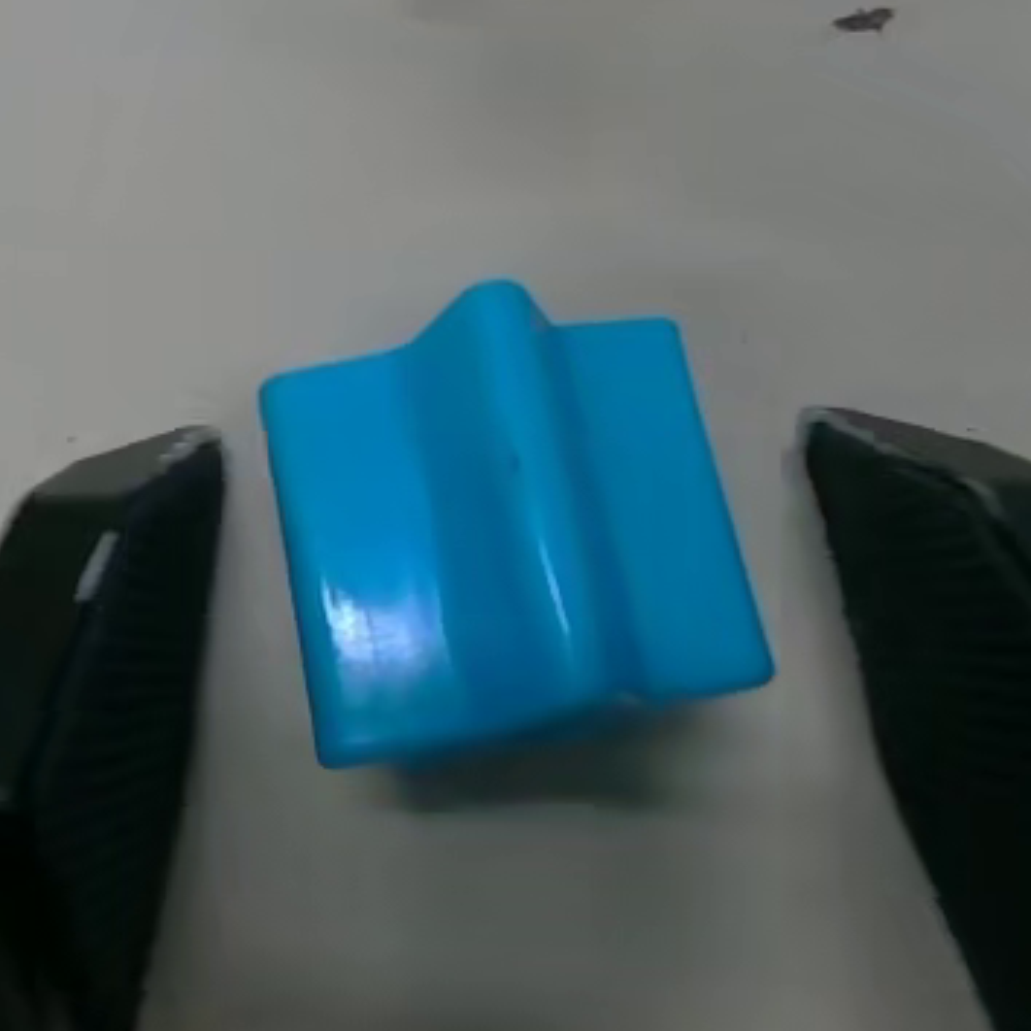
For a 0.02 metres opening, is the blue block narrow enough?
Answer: Nope
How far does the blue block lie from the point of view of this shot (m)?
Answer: 0.080 metres
